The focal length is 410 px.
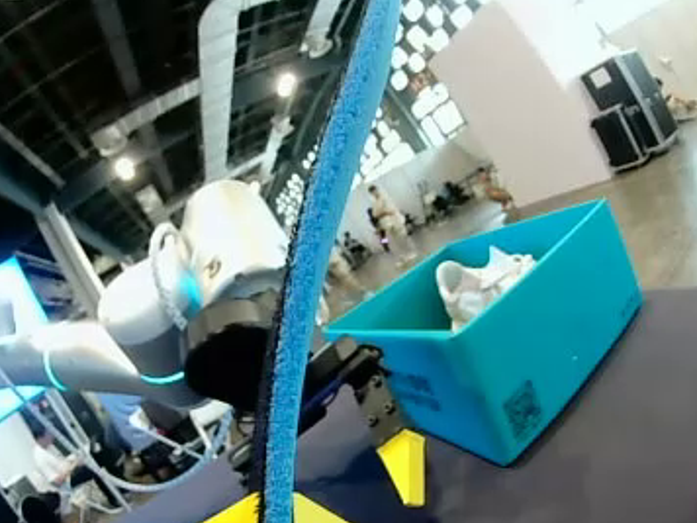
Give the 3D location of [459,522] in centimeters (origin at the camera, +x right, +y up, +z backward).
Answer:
(10.4, -21.3, -29.2)

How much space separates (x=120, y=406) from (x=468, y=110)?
5.935 m

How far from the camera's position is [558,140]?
16.324 ft

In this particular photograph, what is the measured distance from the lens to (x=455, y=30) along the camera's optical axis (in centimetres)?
562.8

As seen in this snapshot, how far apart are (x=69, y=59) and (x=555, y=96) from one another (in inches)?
248.87

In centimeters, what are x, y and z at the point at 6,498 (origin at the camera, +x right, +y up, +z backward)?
(-246.0, -162.4, -184.1)

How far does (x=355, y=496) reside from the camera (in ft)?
1.340

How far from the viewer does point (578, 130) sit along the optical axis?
469.8 centimetres

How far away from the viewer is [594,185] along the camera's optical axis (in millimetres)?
4796

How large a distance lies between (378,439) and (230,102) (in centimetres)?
743.6

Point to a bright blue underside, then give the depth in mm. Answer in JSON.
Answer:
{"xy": [322, 253], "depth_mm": 75}

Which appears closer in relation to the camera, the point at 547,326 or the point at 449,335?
the point at 449,335

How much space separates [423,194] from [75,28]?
603.8cm

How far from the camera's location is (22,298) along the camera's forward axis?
1.449m

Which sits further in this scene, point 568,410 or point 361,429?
point 361,429

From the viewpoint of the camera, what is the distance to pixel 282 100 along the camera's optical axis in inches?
308.65

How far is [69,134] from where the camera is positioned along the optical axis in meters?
5.308

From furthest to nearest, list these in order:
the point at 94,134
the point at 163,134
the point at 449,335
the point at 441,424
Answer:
the point at 163,134
the point at 94,134
the point at 441,424
the point at 449,335
